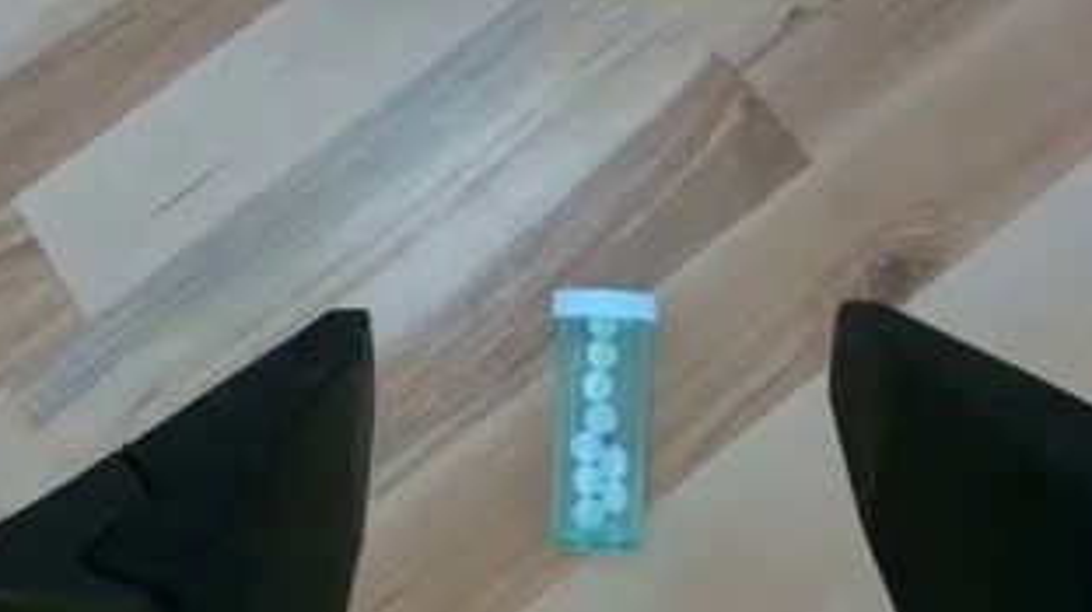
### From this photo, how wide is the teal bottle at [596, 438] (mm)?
24 mm

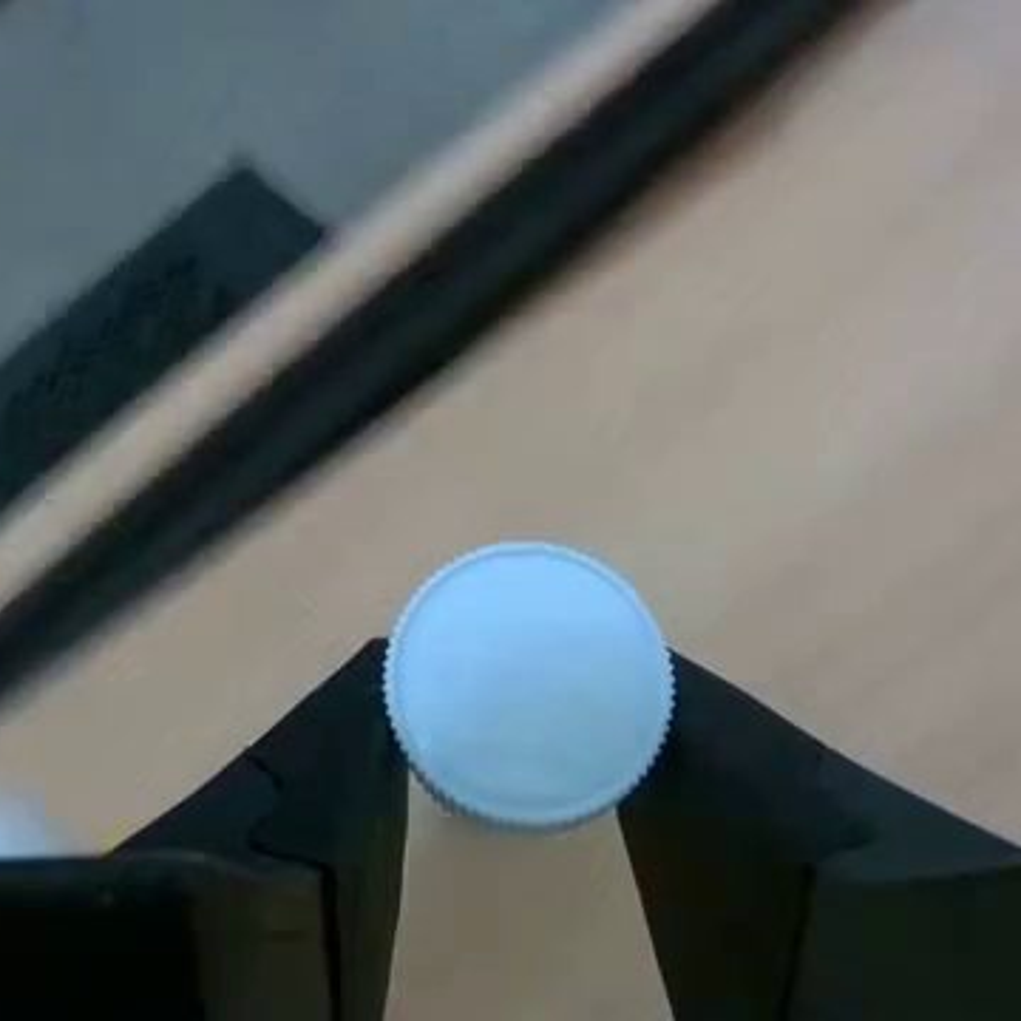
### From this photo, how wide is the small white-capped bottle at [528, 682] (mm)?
26 mm

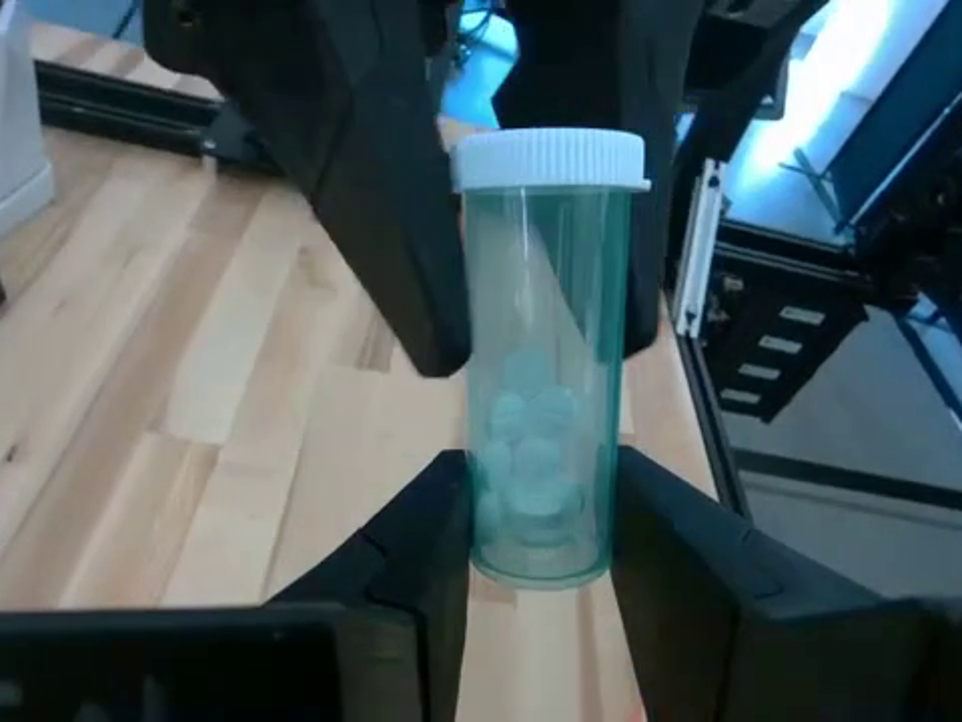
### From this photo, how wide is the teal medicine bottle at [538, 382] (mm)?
22 mm

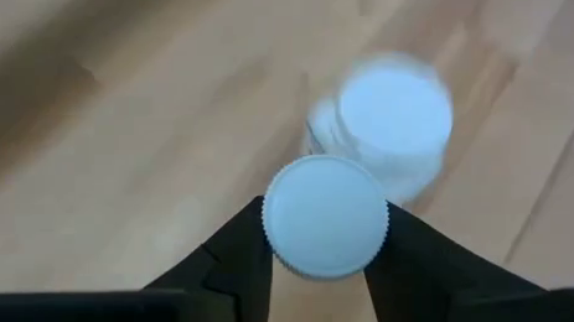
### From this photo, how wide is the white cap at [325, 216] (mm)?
26 mm

